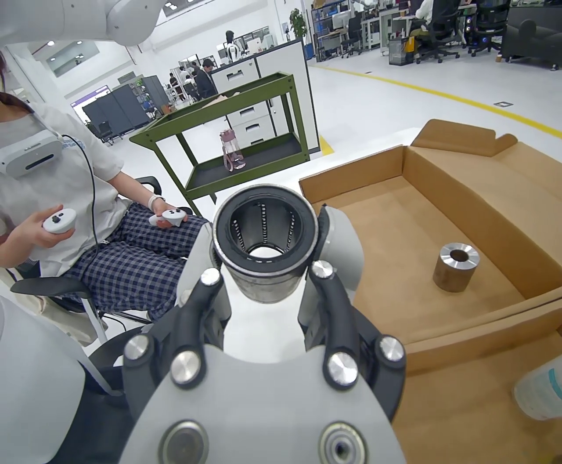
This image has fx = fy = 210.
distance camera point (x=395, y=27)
Around 3324 millimeters.
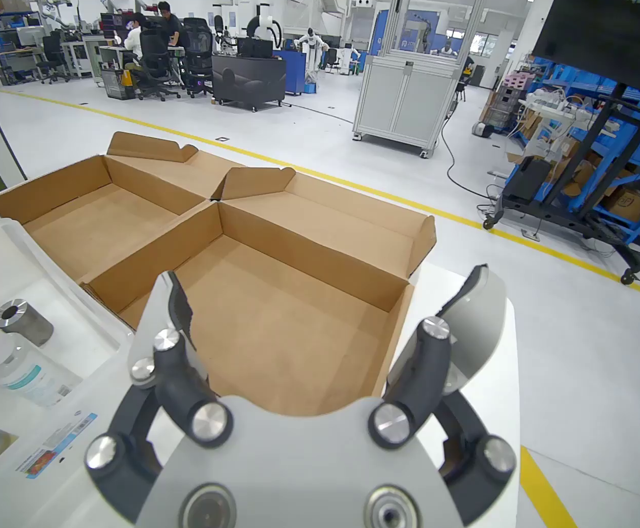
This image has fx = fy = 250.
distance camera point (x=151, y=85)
Around 3339 millimeters.
